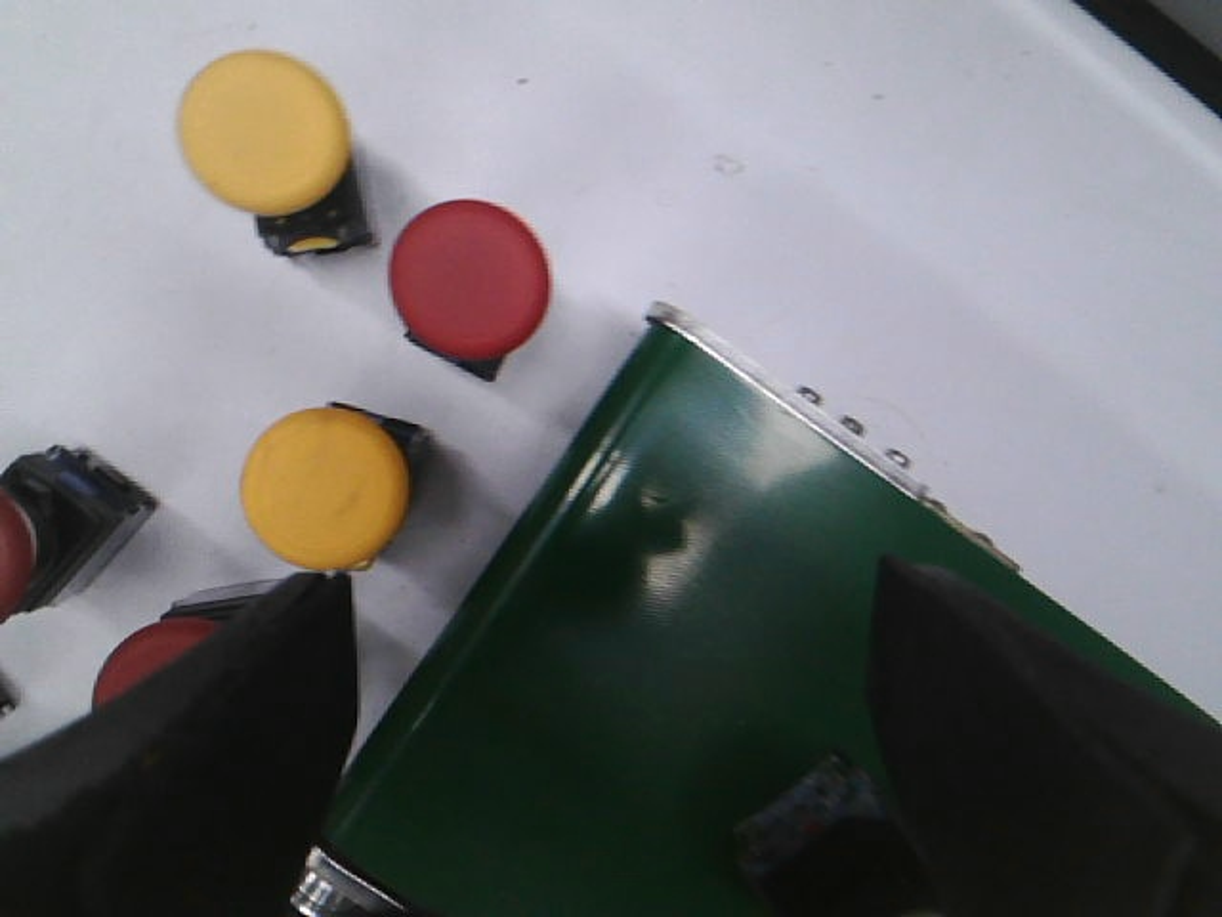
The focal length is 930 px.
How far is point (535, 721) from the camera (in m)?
0.23
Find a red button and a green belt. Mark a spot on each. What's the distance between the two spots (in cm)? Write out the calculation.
Red button: pixel (470, 281), depth: about 22.2 cm
Green belt: pixel (726, 572), depth: about 23.2 cm
Difference in the image plane: about 9.4 cm
Depth difference = 23.2 - 22.2 = 1.0 cm
Distance = sqrt(difference in the image plane^2 + depth difference^2) = sqrt(9.4^2 + 1.0^2) = 9.5 cm
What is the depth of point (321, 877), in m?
0.22
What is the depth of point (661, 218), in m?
0.30
